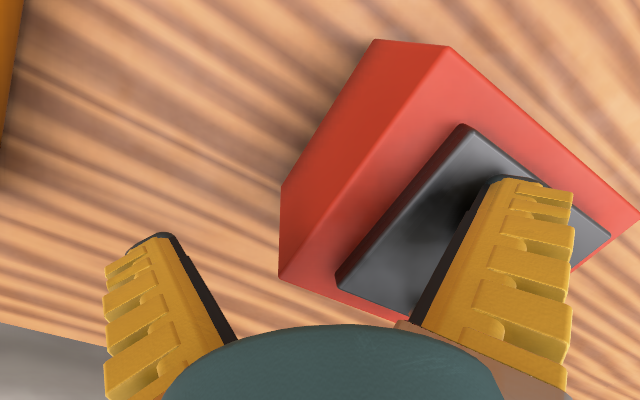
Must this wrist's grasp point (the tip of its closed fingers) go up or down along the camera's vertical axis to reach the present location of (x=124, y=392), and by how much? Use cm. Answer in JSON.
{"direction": "down", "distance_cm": 2.6}

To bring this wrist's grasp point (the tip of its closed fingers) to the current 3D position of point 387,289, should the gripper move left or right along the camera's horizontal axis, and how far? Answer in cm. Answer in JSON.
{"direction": "right", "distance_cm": 2.6}

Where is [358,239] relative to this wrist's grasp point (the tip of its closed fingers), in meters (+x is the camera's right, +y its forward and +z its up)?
(0.013, 0.007, -0.002)

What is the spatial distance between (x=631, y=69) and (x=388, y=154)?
208 millimetres

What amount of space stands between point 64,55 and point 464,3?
0.218 meters

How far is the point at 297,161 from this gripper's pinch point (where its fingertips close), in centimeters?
9.0

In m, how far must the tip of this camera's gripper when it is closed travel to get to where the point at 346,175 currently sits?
0.025

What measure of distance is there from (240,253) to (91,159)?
0.116 meters

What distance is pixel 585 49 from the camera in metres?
0.183

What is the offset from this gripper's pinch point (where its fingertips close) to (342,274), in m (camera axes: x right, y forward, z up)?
(0.006, 0.007, -0.017)

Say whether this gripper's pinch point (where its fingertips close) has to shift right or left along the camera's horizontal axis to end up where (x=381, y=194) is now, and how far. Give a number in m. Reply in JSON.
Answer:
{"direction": "right", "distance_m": 0.021}

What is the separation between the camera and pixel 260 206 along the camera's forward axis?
21.5 centimetres

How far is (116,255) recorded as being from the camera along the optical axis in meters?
0.224

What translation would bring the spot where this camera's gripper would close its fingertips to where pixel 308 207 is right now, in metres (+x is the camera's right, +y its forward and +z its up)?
(-0.008, 0.019, 0.011)

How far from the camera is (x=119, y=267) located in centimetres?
9.8

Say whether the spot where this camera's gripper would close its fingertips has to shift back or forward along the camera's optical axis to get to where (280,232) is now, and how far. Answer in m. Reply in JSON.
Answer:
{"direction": "forward", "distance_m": 0.041}

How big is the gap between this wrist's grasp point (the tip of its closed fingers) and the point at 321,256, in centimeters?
1.4

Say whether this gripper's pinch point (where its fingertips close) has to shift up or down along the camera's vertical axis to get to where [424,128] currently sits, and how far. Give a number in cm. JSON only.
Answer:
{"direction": "up", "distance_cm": 3.9}

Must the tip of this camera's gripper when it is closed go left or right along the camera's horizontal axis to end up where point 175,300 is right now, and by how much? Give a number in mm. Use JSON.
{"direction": "left", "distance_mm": 42}

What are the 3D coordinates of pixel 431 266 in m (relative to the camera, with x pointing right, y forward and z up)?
(0.046, 0.123, -0.028)
